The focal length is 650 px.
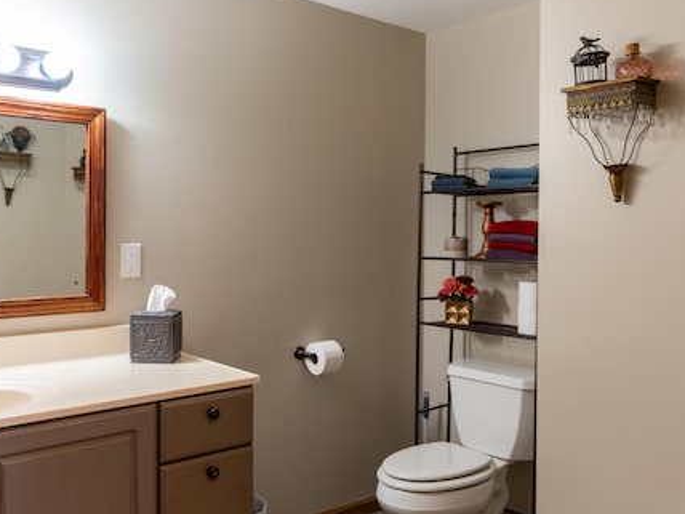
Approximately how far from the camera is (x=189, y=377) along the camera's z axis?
194 centimetres

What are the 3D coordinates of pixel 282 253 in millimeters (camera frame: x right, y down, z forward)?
(-259, -14, 2788)

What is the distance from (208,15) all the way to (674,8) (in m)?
1.61

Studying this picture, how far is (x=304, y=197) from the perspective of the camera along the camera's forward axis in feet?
9.37

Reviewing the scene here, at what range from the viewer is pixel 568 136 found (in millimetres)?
2045

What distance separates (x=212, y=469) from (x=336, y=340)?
3.94ft

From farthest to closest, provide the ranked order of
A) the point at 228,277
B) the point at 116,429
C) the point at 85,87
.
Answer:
the point at 228,277
the point at 85,87
the point at 116,429

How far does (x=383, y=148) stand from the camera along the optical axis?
3.14 meters

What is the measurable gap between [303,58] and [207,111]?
0.55 meters

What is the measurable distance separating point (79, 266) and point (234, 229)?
65 cm

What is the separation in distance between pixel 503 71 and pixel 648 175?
4.26 feet

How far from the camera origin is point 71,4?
2157 mm

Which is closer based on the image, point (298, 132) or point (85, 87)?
point (85, 87)

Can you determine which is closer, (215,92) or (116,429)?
(116,429)

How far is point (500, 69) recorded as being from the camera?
3.02m

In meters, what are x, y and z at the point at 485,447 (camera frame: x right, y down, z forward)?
(0.58, 0.78, 2.72)

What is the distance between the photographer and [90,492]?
1.65 metres

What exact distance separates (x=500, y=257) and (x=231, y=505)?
1.48 m

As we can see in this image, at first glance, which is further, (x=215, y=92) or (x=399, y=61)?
(x=399, y=61)

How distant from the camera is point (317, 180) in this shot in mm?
2897

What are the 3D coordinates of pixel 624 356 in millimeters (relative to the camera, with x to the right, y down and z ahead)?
(811, 285, 1933)

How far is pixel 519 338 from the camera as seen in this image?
2.84 metres

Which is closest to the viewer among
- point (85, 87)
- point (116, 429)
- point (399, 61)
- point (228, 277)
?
point (116, 429)
